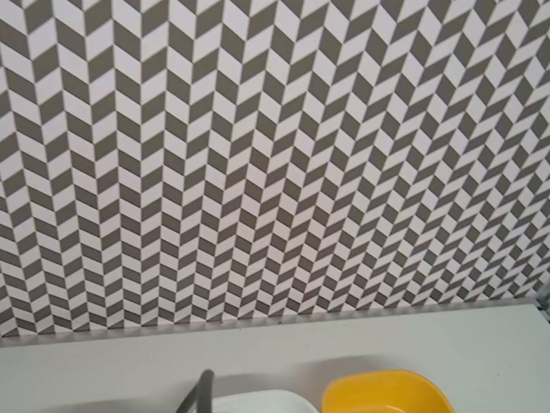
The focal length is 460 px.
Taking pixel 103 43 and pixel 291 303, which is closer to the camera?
pixel 103 43

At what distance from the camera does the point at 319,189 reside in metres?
0.64

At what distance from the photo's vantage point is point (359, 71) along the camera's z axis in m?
0.56

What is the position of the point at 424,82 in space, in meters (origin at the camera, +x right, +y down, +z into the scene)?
(0.160, -0.125, 0.595)

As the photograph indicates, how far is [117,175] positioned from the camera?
0.54m

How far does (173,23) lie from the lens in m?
0.47

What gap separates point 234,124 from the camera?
0.55 metres

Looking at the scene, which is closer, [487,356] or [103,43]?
[103,43]

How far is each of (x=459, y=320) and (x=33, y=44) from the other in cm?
75.3

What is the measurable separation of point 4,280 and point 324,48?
47.1cm

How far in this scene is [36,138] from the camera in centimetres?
48.2

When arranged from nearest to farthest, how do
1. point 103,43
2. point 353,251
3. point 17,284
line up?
1. point 103,43
2. point 17,284
3. point 353,251

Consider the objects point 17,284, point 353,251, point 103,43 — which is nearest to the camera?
point 103,43

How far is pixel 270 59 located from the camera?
522 mm

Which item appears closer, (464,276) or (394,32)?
(394,32)

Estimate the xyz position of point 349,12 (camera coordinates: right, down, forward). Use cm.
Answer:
(6.7, -17.6, 52.0)

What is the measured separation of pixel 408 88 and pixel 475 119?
109mm

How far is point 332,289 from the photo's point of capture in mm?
750

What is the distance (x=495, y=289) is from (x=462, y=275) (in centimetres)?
8.5

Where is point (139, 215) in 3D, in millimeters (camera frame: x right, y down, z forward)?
(-173, 12, 575)

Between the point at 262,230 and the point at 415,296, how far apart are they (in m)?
0.31

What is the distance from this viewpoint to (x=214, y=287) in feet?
2.23

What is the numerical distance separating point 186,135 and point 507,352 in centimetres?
61.4
